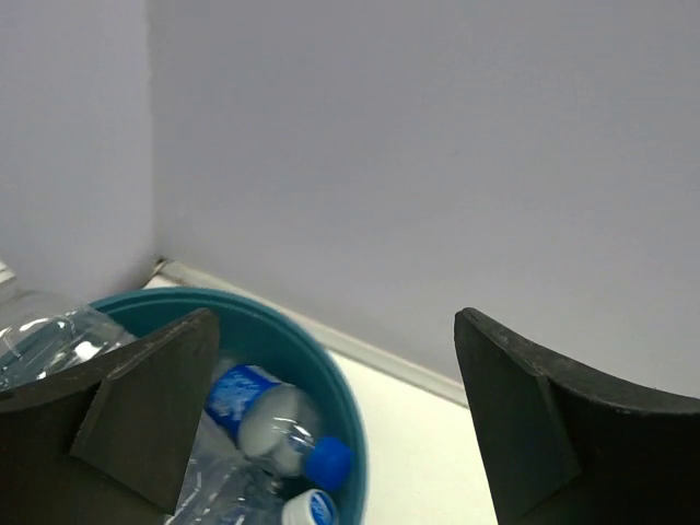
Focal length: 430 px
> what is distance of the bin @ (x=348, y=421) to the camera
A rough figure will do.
0.31 m
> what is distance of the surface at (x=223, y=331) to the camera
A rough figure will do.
0.35 m
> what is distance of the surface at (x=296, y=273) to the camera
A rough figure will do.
0.61 m
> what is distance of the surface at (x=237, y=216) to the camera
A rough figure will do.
0.57 m
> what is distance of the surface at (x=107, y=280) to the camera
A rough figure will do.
0.55 m
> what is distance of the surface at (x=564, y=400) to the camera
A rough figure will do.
0.08 m
